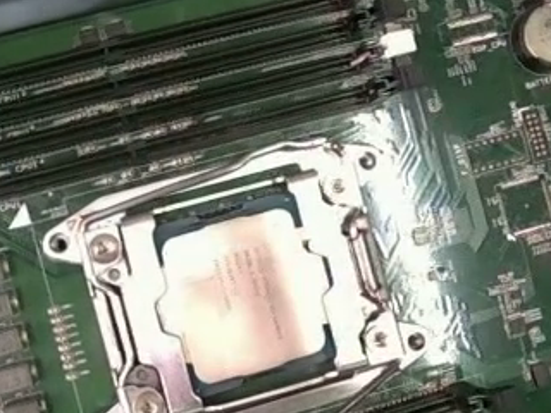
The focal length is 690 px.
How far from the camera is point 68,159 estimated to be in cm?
19.3

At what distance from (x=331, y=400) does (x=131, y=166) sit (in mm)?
90

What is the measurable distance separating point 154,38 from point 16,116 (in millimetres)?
45

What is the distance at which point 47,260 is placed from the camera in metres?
0.191

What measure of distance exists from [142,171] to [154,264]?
1.09 inches

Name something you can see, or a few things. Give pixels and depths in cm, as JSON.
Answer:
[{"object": "cpu cover", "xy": [128, 326], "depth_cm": 18.9}]

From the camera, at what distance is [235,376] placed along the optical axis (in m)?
0.191

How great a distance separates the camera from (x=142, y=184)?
0.196m

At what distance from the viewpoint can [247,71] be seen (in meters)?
0.204

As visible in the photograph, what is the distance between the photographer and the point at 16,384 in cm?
18.0

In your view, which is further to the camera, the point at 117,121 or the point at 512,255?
the point at 512,255

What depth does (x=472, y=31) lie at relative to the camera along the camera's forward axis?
219mm

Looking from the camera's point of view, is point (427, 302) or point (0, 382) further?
point (427, 302)

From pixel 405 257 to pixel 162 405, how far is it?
84 millimetres

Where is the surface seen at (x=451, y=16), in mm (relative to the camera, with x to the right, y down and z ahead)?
(54, -59, 218)

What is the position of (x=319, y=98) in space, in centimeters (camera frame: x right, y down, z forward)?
(1.3, -3.2, 20.5)

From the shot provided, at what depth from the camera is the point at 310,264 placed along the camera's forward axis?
0.649 ft
